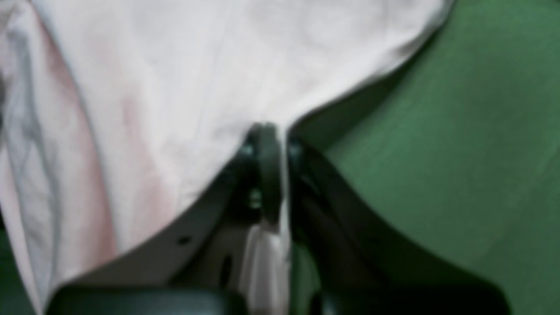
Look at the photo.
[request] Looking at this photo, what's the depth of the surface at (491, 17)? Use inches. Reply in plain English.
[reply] The surface at (491, 17) lies at roughly 3.9 inches from the camera.
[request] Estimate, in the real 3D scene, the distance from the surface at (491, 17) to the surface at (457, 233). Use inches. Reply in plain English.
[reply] distance from the surface at (491, 17) to the surface at (457, 233) is roughly 3.5 inches
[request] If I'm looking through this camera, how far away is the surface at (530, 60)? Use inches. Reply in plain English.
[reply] From the lens, the surface at (530, 60) is about 3.6 inches away.
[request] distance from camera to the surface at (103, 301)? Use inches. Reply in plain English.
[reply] In this image, the depth of the surface at (103, 301) is roughly 1.4 inches.
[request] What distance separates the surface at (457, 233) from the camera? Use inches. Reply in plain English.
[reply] The depth of the surface at (457, 233) is 3.7 inches.
